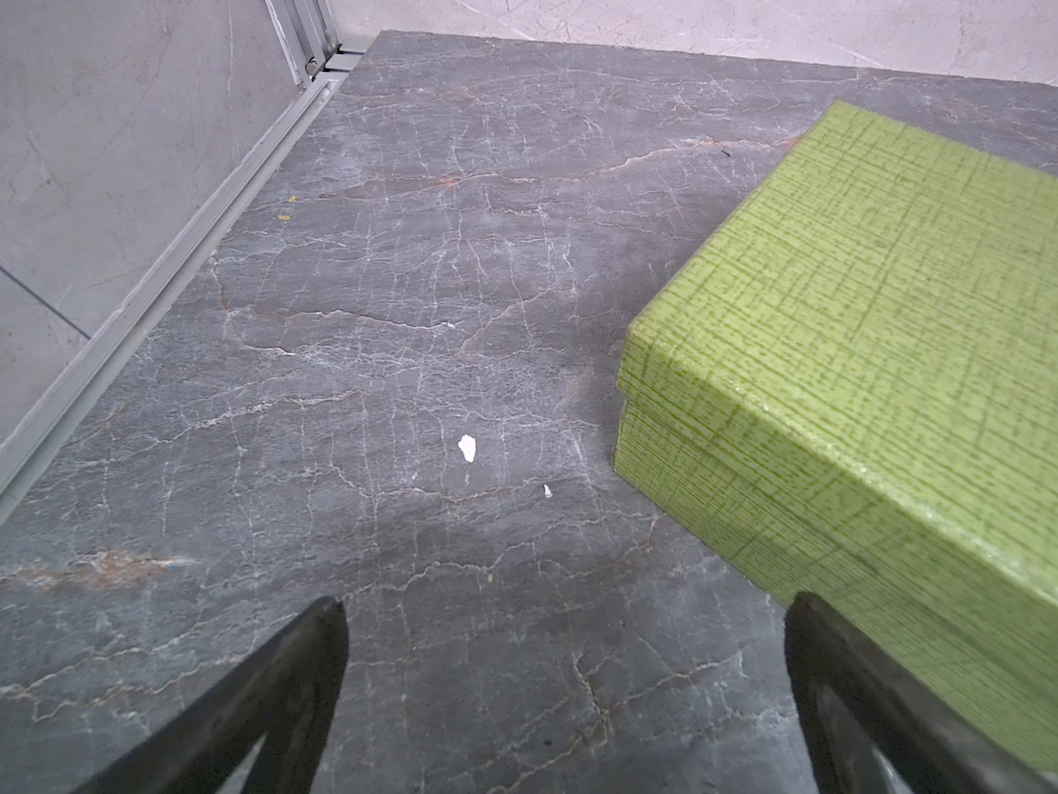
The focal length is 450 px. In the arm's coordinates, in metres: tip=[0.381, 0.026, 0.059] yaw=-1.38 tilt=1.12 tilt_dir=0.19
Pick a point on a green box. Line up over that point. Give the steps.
Green box: pixel (914, 366)
Spot straight below the gripper: (561, 662)
Gap right in the picture ~ 0.080 m
Gap up in the picture ~ 0.044 m
Picture right, in the arm's axes = (cos(yaw), sin(yaw)) = (cos(-1.38), sin(-1.38)) = (0.190, -0.982)
Picture up, in the arm's axes = (-sin(yaw), cos(yaw)) = (0.982, 0.190)
Move = gap right * picture right + gap up * picture up = 0.080 * (0.190, -0.982) + 0.044 * (0.982, 0.190) = (0.058, -0.070) m
New position = tip + move = (0.381, 0.026) + (0.058, -0.070) = (0.439, -0.044) m
Length of the move = sqrt(0.058**2 + (-0.070)**2) = 0.091 m
Lined up before moving (within 0.02 m)? 0.091 >= 0.02, so no
